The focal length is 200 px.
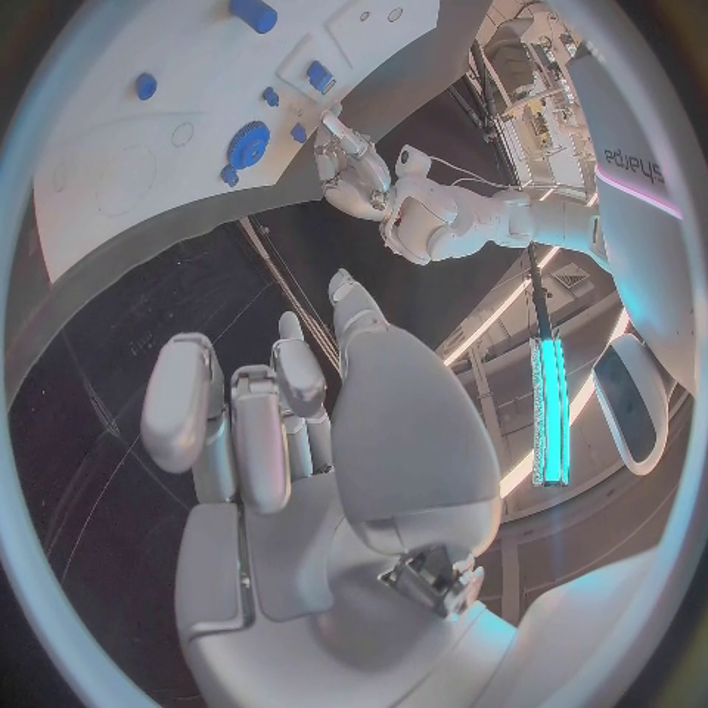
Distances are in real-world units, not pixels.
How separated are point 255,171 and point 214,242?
52.6 cm

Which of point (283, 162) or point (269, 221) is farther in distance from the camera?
point (269, 221)

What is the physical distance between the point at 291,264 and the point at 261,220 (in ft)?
0.810

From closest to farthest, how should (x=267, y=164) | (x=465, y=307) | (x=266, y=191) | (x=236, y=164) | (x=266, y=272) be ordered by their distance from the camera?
(x=236, y=164) → (x=267, y=164) → (x=266, y=191) → (x=266, y=272) → (x=465, y=307)

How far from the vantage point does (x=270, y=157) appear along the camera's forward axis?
255 millimetres

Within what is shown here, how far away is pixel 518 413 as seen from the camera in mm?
2136

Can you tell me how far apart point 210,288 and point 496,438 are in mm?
2804

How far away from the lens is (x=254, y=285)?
0.823 meters

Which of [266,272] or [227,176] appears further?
[266,272]

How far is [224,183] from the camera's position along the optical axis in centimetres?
22.1

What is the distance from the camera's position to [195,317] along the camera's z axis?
0.620m

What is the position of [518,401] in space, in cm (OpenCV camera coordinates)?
(238.8, 54.3, 214.6)

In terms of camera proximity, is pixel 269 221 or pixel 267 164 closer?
pixel 267 164

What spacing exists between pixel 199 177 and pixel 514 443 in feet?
11.007

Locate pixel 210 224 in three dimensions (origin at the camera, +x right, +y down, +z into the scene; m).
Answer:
(-0.245, -0.184, 0.277)

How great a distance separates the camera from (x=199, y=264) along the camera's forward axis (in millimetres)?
598

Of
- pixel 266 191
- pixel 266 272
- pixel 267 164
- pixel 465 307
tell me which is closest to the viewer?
pixel 267 164

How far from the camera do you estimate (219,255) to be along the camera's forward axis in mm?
658

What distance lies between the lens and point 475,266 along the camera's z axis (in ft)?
4.051

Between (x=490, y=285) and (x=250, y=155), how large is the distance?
1.670 metres

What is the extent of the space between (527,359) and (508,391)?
0.488 m

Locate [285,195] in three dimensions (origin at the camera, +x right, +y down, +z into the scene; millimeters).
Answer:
(-163, -333, 446)

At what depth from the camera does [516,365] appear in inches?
88.98
